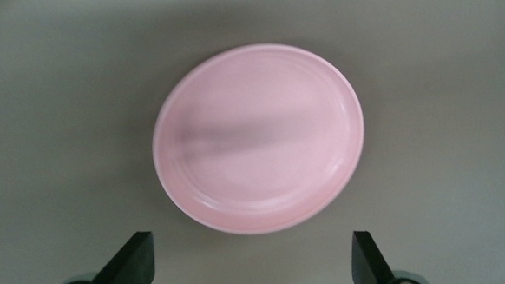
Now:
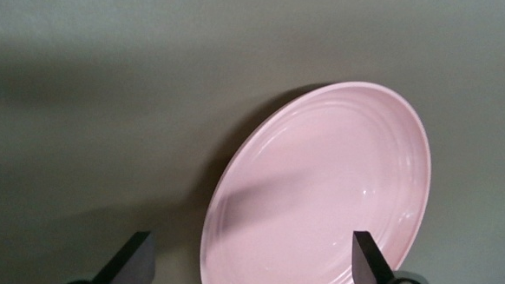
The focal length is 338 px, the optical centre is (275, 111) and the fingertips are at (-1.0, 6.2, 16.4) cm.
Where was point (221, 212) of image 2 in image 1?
[171, 145]
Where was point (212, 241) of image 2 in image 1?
[168, 166]
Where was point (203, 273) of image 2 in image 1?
[164, 185]
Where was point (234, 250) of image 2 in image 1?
[193, 173]
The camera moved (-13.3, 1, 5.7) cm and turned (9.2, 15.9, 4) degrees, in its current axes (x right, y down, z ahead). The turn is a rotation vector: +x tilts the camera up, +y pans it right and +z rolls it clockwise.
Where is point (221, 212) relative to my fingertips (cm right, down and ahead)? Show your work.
Same point in image 1: (171, 145)
Lens distortion: small
With the camera's turn undone = (171, 145) rotated by (-9.2, -15.9, -4) degrees = (55, 223)
Shift in x = 55 - 221 = -166 px
Pixels from centre = 55 - 275 = -220 px
Depth = (focal length · move right - pixels from centre · move ahead) / shift = (338 · (-13.3) - (-220) · 5.7) / (-166) = (-4495.4 - (-1254)) / (-166) = -3241.4 / (-166) = 19.5 cm
Right of the camera = (x - centre x) · depth / focal length = (221 - 275) · 19.5 / 338 = -3.1 cm
Down from the camera = (y - centre y) · depth / focal length = (212 - 111) · 19.5 / 338 = 5.8 cm
Offset = (right, down, depth) - fingertips = (-3.1, 5.8, 19.5) - (-1.0, 6.2, 16.4) = (-2.1, -0.4, 3.1) cm
Between the fingers? no
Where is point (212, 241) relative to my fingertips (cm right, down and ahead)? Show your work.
Same point in image 1: (168, 166)
Lens distortion: small
With the camera's turn undone = (168, 166) rotated by (-9.2, -15.9, -4) degrees = (50, 249)
Shift in x = 50 - 212 = -162 px
Pixels from centre = 50 - 275 = -225 px
Depth = (focal length · move right - pixels from centre · move ahead) / shift = (338 · (-13.3) - (-225) · 5.7) / (-162) = (-4495.4 - (-1282.5)) / (-162) = -3212.9 / (-162) = 19.8 cm
Right of the camera = (x - centre x) · depth / focal length = (212 - 275) · 19.8 / 338 = -3.7 cm
Down from the camera = (y - centre y) · depth / focal length = (241 - 111) · 19.8 / 338 = 7.6 cm
Offset = (right, down, depth) - fingertips = (-3.7, 7.6, 19.8) - (-1.0, 6.2, 16.4) = (-2.7, 1.4, 3.4) cm
Between the fingers? no
